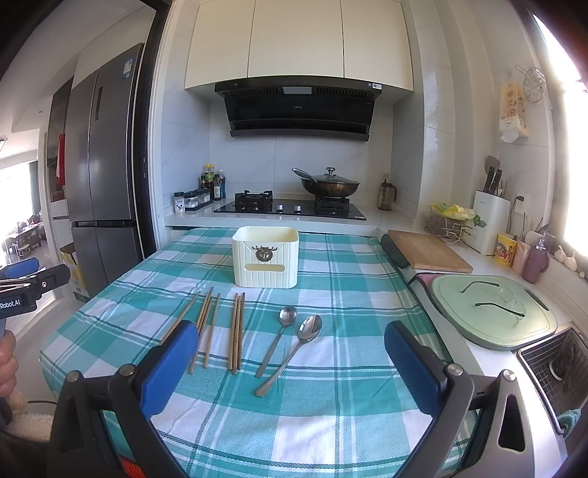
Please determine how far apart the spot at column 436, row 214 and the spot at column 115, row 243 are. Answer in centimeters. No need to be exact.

About 170 centimeters.

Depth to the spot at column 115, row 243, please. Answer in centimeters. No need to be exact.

About 105 centimeters.

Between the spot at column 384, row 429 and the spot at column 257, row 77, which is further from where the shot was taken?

The spot at column 257, row 77.

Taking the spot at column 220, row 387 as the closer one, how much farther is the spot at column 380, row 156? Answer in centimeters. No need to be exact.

About 103 centimeters.

